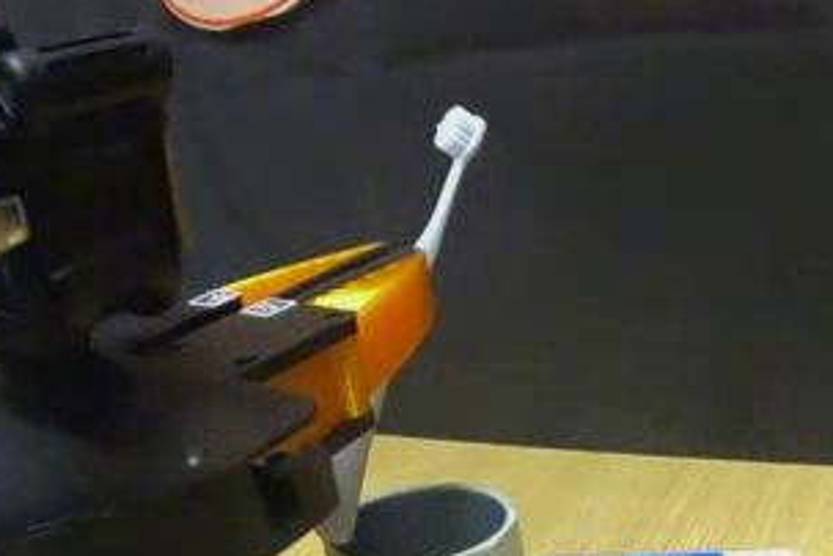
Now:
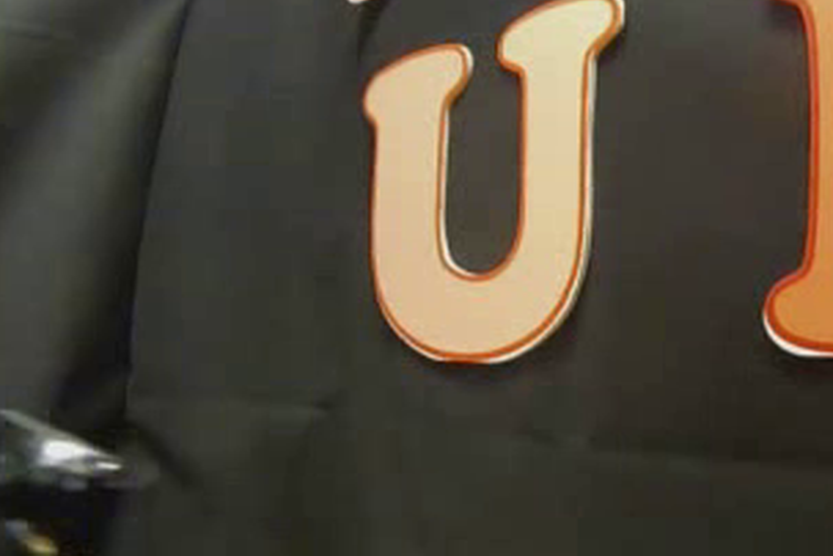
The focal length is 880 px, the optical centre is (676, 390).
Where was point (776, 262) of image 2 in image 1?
out of view
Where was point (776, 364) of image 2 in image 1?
out of view
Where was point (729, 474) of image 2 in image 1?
[520, 71]
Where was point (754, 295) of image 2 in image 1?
out of view
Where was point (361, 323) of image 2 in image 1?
[147, 26]
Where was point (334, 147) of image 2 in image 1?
out of view
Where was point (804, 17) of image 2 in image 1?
out of view
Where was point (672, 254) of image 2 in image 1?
out of view
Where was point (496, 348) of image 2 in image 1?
out of view
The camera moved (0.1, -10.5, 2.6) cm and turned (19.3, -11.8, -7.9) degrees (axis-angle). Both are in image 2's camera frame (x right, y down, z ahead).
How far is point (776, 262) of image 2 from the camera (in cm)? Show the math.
Same point in image 1: out of view, so can't triangulate
Estimated depth ≈ 51.4 cm
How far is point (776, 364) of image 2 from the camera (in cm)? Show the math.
Same point in image 1: out of view, so can't triangulate
Estimated depth ≈ 51.9 cm
